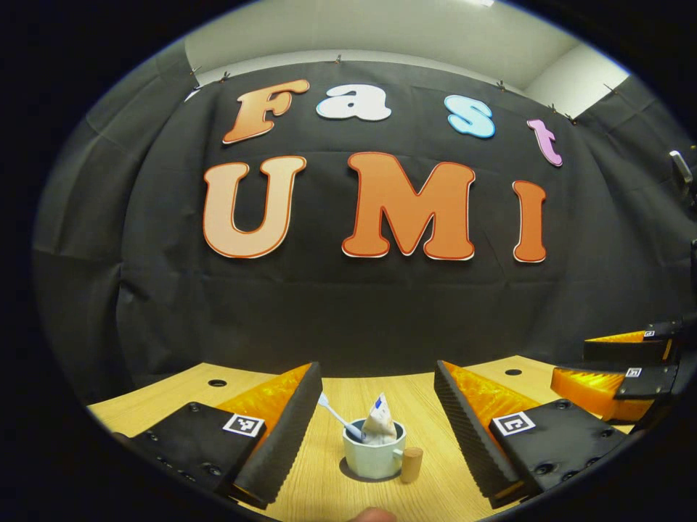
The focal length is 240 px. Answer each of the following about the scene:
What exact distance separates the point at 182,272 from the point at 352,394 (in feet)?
2.030

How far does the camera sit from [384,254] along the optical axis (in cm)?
58.2

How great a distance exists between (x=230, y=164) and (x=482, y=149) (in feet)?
2.634

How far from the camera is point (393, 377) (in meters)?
0.603

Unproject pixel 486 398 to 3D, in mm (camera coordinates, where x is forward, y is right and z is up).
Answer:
(79, 65, -76)

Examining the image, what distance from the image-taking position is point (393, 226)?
0.581 m

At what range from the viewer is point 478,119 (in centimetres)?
60.4

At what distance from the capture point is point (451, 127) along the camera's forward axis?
1.998 feet

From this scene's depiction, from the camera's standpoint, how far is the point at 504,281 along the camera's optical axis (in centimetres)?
59.0

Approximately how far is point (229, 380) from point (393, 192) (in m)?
0.759

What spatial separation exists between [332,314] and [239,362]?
0.343 m

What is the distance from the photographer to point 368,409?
43.5 cm

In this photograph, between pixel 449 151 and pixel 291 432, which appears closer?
pixel 291 432

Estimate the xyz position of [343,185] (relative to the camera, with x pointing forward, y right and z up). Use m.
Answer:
(0.580, -0.016, 0.223)

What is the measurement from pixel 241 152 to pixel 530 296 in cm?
106.6

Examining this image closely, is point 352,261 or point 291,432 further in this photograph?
point 352,261

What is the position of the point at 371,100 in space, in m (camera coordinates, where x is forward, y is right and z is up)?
(0.602, 0.054, 0.613)

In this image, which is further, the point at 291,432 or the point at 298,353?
the point at 298,353

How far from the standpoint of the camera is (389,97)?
61.4cm

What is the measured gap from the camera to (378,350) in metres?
0.593

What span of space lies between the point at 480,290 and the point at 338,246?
428 mm
